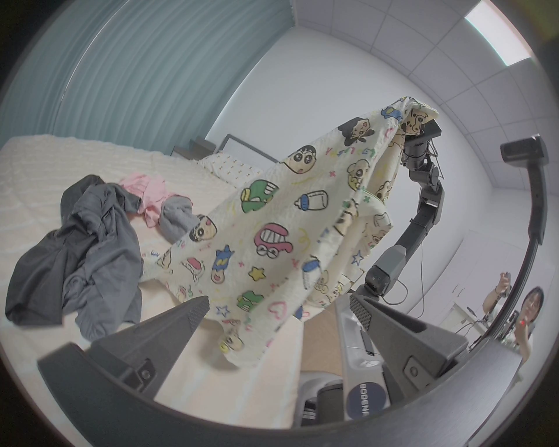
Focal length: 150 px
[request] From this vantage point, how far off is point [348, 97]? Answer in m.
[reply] 1.306 metres
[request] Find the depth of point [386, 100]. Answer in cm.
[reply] 123.7 centimetres
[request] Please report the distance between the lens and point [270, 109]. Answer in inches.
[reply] 58.6 inches
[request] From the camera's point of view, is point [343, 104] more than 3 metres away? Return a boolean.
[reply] false
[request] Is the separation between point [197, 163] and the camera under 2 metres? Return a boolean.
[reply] true
